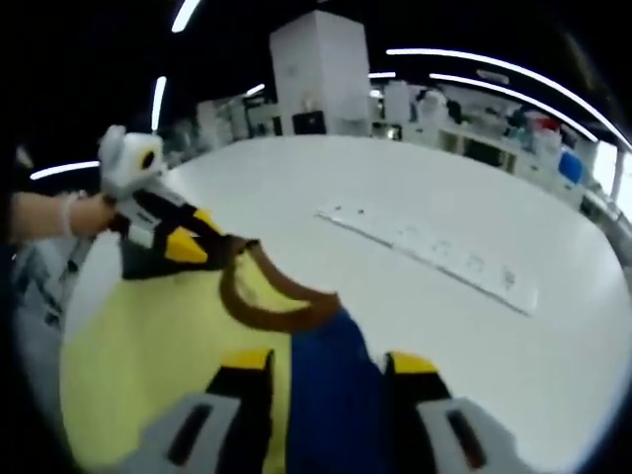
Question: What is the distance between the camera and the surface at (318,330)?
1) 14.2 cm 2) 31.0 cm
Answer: 1

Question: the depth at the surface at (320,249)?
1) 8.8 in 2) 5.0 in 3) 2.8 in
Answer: 1

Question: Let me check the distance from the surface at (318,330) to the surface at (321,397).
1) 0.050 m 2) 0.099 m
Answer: 1

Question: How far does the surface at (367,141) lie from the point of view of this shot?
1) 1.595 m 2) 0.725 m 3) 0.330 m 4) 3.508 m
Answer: 2

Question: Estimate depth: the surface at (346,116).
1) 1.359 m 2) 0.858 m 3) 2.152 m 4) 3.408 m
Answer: 3

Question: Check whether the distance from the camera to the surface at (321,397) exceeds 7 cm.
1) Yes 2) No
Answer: 1

